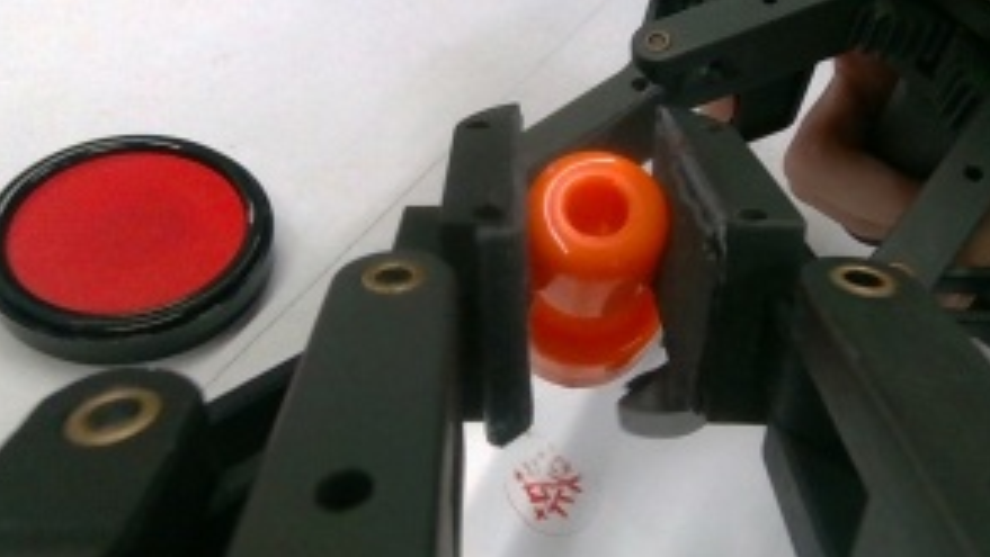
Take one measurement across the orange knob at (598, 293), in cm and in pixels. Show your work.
Real size ≈ 3.2 cm
Opposite edges: (598, 153), (598, 383)
Apparent size = 383 - 153 = 230 px
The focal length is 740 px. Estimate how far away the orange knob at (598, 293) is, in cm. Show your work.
Distance from the camera = focal length × real size / apparent size = 740 × 3.2 / 230 = 10.3 cm
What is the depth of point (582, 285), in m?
0.094
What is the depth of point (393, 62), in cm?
27.6
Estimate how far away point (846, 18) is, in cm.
14.8
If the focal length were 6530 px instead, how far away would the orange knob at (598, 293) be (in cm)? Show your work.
Distance from the camera = focal length × real size / apparent size = 6530 × 3.2 / 230 = 90.9 cm
